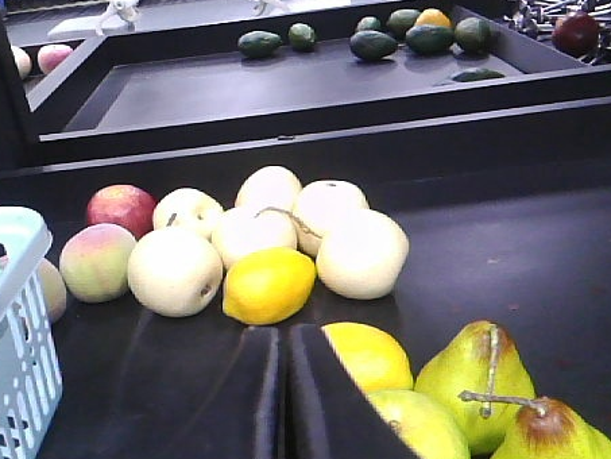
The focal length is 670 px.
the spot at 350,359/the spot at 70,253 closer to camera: the spot at 350,359
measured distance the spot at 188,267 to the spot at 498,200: 0.376 m
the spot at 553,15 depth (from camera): 1.426 m
